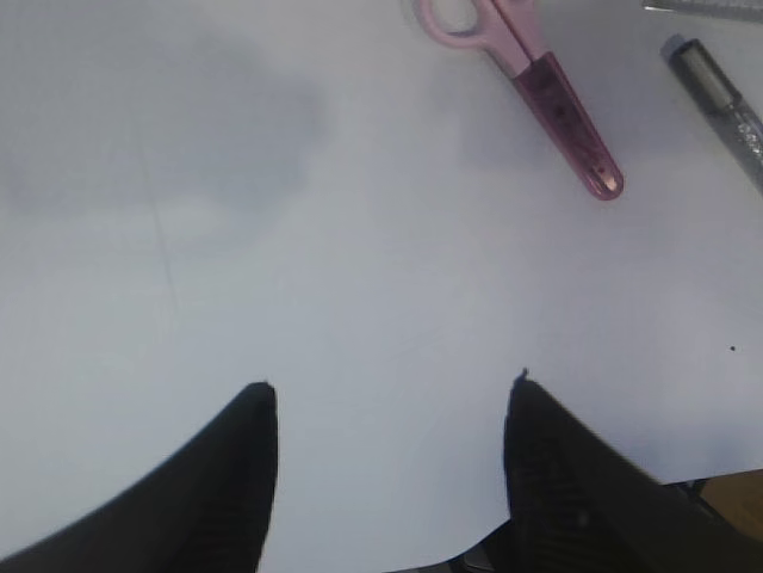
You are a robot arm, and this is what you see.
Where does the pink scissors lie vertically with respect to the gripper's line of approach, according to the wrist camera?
Moving 0.075 metres up aligns it.
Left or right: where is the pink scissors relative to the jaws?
Easy: right.
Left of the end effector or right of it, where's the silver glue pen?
My answer: right.
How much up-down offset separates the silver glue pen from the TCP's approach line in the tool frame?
Approximately 0.042 metres up.
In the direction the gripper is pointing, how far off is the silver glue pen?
Roughly 0.154 metres.
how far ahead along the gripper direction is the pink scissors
The pink scissors: 0.151 metres.
